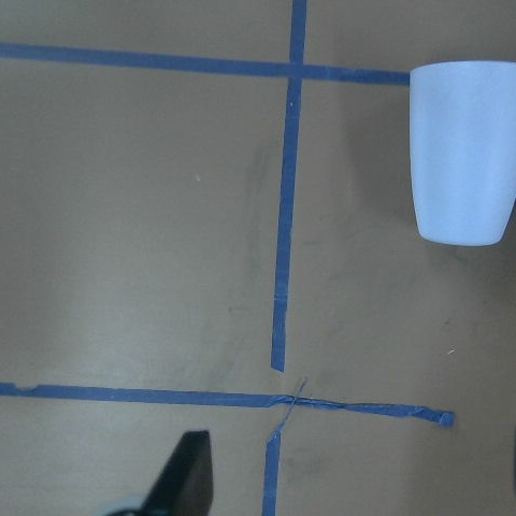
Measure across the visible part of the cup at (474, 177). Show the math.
Physical size ≈ 10.9 cm
Endpoints: (474, 61), (474, 245)
Apparent size = 245 - 61 = 184 px
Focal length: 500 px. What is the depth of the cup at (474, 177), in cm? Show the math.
Distance from the camera = focal length × physical size / apparent size = 500 × 10.9 / 184 = 29.6 cm
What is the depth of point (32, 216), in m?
0.35
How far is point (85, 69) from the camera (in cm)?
34.4
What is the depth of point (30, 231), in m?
0.35
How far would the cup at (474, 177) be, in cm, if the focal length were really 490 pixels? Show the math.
Distance from the camera = focal length × physical size / apparent size = 490 × 10.9 / 184 = 29.0 cm
